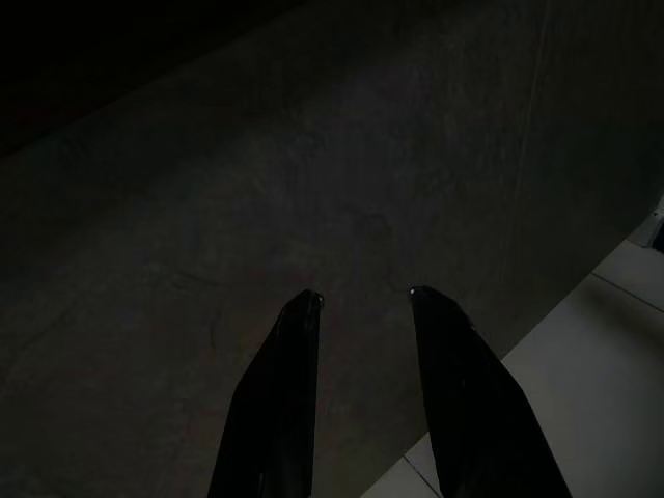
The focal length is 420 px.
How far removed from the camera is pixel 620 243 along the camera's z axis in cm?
88.9

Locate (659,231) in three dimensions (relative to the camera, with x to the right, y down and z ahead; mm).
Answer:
(710, -35, 900)

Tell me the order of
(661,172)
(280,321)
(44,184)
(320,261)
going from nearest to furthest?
(280,321) < (44,184) < (320,261) < (661,172)

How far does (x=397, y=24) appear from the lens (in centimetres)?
21.7

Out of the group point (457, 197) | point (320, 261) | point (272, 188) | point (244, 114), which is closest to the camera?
point (244, 114)

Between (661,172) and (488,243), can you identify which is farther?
(661,172)

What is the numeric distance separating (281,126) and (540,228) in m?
0.415

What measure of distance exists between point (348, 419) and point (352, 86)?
369 millimetres

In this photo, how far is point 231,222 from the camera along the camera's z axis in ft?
0.726

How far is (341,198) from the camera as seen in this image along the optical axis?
0.861ft

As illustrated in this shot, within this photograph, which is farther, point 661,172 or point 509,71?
point 661,172

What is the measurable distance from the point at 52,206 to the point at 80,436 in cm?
14.6

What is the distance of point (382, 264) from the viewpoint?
0.333 metres

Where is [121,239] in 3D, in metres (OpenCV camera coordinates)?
(-0.095, -0.004, 0.189)

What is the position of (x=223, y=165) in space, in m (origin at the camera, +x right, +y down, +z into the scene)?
(-0.052, -0.039, 0.200)

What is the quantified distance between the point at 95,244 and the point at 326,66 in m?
0.135

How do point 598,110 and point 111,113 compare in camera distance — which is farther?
point 598,110

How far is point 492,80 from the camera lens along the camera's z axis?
292mm

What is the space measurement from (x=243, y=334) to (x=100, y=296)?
0.100m

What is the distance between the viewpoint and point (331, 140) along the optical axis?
0.764 feet

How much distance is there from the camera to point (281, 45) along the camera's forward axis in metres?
0.186

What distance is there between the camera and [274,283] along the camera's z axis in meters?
0.268

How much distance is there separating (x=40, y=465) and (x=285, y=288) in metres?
0.166
